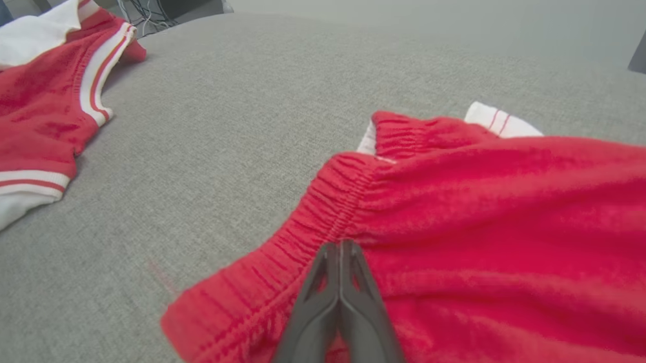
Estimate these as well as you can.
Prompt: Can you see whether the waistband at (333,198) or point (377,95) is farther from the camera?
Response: point (377,95)

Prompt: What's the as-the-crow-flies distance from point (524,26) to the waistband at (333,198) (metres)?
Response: 0.562

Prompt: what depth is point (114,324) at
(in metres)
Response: 0.117

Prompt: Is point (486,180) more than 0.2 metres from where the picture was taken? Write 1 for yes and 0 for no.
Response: 0

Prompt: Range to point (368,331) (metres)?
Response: 0.065

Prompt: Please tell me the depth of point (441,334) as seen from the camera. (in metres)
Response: 0.092

